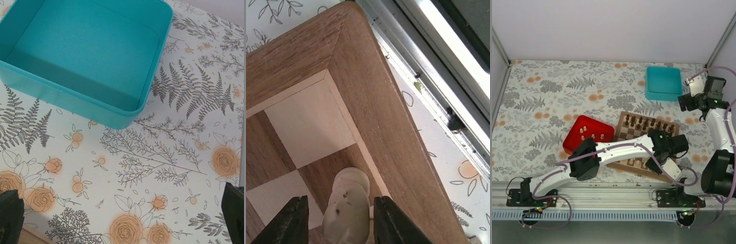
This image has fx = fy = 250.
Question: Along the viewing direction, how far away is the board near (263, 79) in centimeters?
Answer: 10.2

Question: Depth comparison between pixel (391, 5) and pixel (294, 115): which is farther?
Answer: pixel (391, 5)

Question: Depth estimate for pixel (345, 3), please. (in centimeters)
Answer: 9.6

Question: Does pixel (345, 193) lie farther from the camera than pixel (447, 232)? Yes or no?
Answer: no

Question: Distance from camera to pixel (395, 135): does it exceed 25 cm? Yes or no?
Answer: no

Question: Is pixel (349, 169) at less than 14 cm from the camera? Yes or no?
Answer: yes

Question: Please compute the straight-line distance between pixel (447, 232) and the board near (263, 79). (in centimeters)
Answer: 10.8

